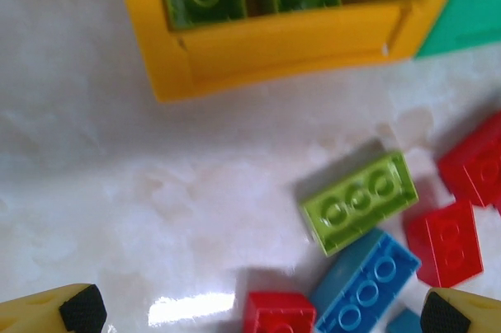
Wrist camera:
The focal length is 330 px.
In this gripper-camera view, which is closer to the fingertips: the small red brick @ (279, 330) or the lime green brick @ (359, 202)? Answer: small red brick
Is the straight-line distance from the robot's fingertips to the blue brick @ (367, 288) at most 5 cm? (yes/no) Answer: no
